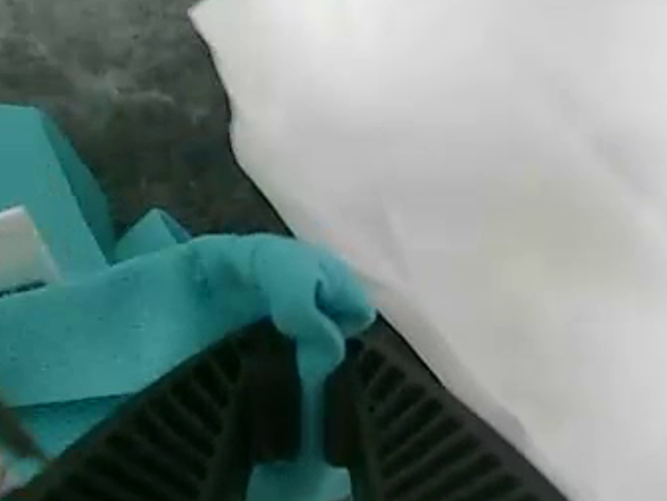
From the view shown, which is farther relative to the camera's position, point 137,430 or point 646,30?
point 646,30

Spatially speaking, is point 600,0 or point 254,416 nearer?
point 254,416

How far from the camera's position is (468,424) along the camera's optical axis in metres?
0.111

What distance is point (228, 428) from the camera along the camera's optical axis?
11.2cm

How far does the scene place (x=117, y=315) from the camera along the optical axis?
0.142 m

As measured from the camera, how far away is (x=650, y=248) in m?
0.167

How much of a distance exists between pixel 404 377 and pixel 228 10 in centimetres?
8.3

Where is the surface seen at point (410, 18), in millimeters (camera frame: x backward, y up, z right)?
(-166, 44, 15)

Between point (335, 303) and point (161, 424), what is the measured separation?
34 millimetres

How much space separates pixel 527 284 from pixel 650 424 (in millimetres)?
34

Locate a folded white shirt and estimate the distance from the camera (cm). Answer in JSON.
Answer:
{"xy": [648, 159], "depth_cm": 16.8}

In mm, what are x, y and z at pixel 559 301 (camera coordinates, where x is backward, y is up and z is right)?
(-166, -9, 42)

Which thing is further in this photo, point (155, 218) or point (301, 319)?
point (155, 218)

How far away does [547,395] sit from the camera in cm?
16.6

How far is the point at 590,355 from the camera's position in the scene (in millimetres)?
166

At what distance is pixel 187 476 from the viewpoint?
0.102 metres

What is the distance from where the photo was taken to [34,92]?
193 mm

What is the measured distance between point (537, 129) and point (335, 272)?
0.184 ft
